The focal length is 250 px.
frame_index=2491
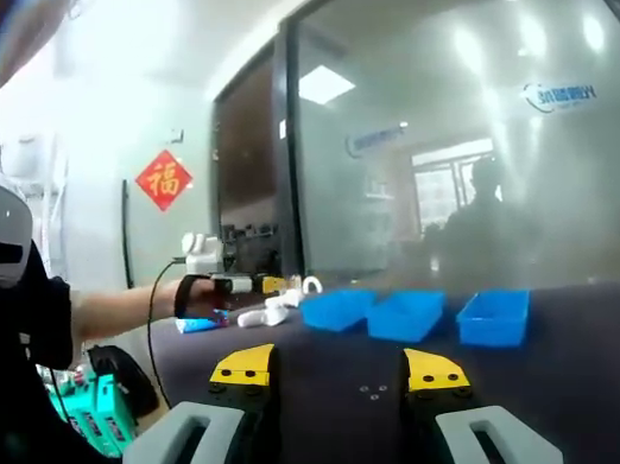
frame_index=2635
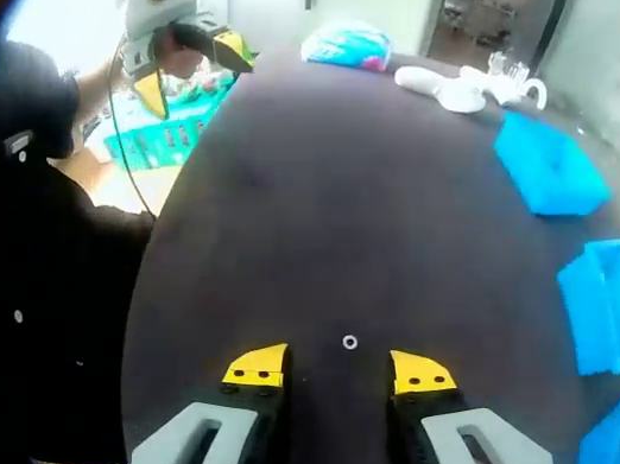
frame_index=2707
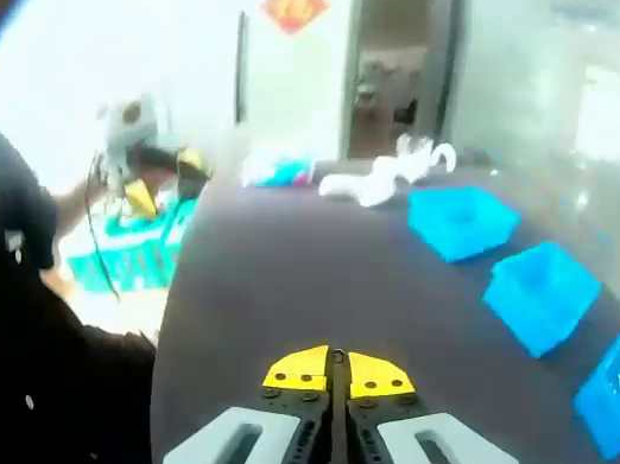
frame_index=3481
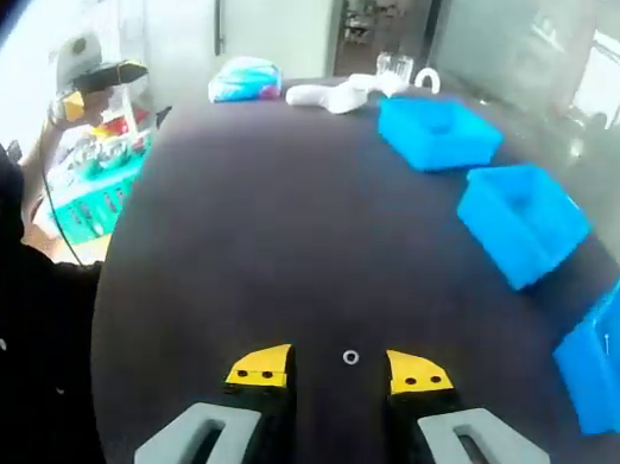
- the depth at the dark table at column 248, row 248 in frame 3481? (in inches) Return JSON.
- {"value_in": 7.9}
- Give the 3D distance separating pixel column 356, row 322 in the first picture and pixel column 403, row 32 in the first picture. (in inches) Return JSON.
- {"value_in": 38.1}
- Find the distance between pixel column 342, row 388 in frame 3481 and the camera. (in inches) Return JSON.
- {"value_in": 5.2}
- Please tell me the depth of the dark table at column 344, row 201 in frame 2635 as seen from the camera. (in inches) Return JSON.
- {"value_in": 7.7}
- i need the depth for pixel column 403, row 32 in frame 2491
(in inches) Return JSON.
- {"value_in": 25.8}
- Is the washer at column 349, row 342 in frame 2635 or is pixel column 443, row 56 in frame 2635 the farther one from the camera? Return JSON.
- {"value": "pixel column 443, row 56 in frame 2635"}
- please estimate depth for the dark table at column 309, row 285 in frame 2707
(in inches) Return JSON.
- {"value_in": 10.9}
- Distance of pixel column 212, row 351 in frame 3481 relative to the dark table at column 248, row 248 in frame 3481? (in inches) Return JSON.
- {"value_in": 3.4}
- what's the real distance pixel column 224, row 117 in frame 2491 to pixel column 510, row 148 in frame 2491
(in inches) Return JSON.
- {"value_in": 75.7}
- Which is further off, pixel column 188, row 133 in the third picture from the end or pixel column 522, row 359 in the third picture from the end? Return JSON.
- {"value": "pixel column 188, row 133 in the third picture from the end"}
